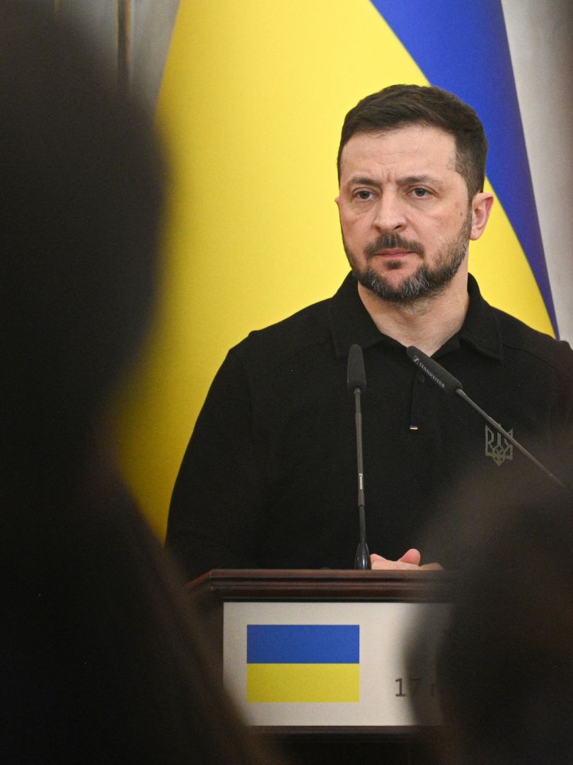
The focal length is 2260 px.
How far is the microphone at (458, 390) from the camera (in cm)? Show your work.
Opposite edges: (406, 349), (561, 483)
Real size across the line of sight ≈ 39.7 cm
Size in the image = sqrt((561 - 406)^2 + (483 - 349)^2) = 205 px
Depth = focal length * real size / size in the image = 2260 * 39.7 / 205 = 437.7 cm
